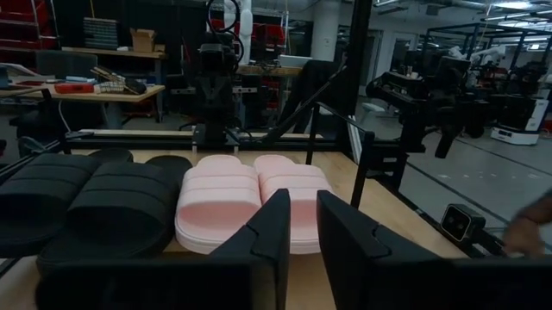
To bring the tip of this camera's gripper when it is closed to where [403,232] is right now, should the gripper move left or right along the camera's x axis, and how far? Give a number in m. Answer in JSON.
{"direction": "right", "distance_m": 0.197}

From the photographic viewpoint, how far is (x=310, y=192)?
0.355 metres

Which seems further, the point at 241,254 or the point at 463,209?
the point at 463,209

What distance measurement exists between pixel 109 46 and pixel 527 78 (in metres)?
5.388

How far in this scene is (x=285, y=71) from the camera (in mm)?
2331

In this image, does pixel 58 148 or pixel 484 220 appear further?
pixel 58 148

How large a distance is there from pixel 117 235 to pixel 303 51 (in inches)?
186.47

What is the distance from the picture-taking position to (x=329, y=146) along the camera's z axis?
2.705 feet

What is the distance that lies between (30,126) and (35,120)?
2.27 inches

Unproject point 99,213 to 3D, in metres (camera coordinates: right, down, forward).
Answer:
(-0.181, 0.056, 0.281)

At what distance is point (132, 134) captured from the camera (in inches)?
30.57

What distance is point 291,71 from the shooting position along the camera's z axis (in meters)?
2.323

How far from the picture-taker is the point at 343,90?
759mm

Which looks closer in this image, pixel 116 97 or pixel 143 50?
pixel 116 97

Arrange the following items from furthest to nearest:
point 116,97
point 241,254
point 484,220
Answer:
point 116,97
point 484,220
point 241,254

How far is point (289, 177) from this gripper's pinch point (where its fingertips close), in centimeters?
26.5

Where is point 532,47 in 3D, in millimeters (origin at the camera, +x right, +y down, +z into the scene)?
(3664, -1586, 3979)

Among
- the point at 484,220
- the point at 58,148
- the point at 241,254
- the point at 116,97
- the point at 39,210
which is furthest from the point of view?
the point at 116,97

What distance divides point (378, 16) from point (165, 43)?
3261 millimetres

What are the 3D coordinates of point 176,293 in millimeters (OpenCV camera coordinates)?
(-13, 18, 36)

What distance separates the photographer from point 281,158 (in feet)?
1.436

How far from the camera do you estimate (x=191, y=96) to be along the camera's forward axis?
57.8 centimetres

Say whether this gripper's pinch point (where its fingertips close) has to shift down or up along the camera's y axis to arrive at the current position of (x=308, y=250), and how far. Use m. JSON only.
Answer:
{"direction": "down", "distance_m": 0.085}

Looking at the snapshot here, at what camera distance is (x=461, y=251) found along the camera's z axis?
41.2cm

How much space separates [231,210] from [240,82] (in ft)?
1.324

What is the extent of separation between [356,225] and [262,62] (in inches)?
100.55

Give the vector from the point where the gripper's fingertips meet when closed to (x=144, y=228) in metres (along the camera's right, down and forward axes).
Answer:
(-0.150, 0.055, 0.181)
